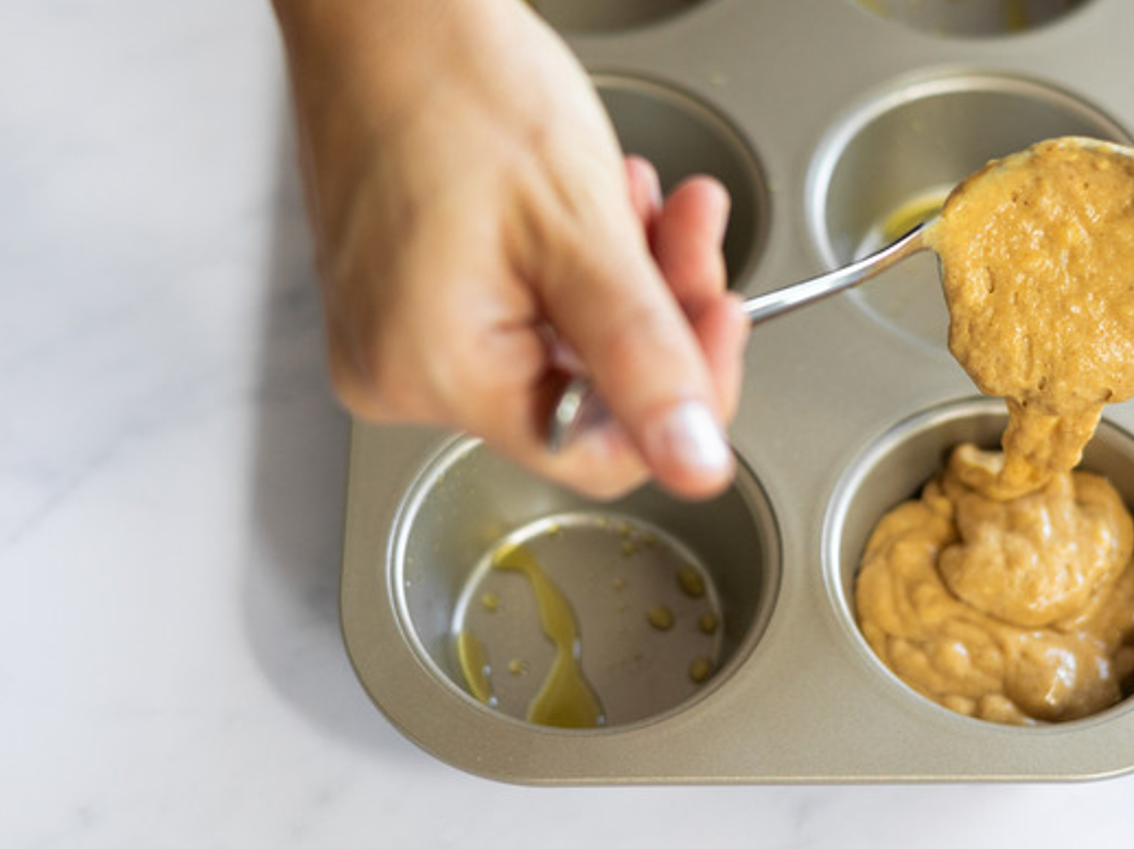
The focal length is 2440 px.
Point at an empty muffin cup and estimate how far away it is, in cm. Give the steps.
Position in the image: (579, 591)
Edges: (390, 570), (767, 609)
Apparent size = sqrt((767 - 390)^2 + (609 - 570)^2) = 379 px
True size ≈ 7.5 cm
Depth = focal length * true size / apparent size = 2440 * 7.5 / 379 = 48.3 cm
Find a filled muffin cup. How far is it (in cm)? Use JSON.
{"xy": [1104, 456], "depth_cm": 47.6}
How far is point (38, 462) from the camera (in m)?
0.49
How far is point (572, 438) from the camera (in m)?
0.38
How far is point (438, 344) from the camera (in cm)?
37.3
